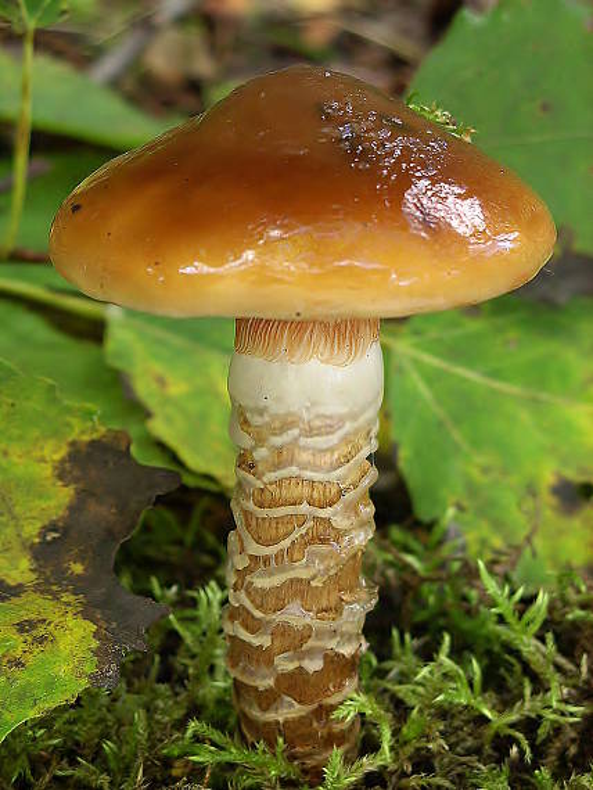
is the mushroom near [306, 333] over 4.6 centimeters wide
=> yes
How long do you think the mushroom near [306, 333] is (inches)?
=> 4.3 inches
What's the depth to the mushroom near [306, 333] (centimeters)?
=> 22.4 centimeters
